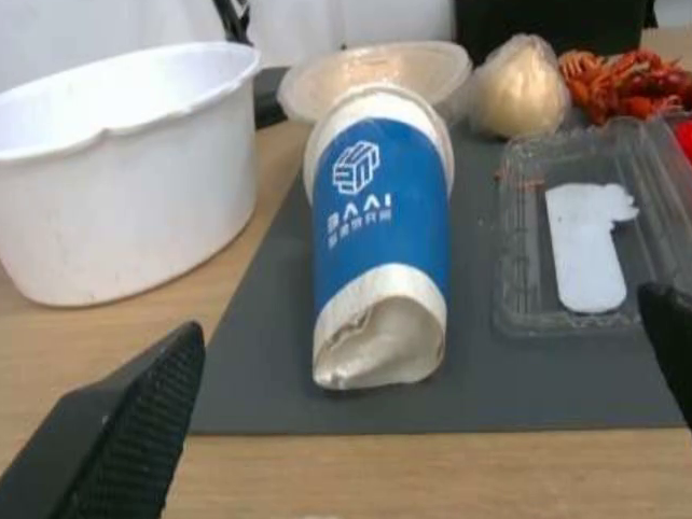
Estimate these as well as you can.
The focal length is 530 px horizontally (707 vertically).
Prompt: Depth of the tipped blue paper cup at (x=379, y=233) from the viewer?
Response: 249 mm

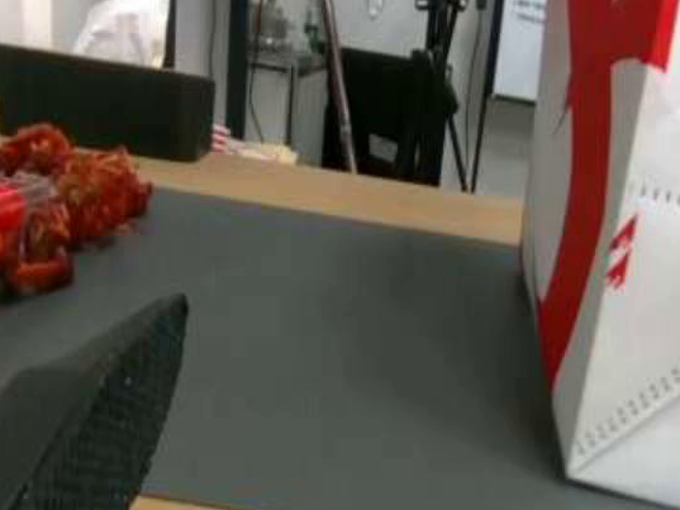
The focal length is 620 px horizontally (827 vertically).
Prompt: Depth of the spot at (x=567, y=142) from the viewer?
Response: 290 mm

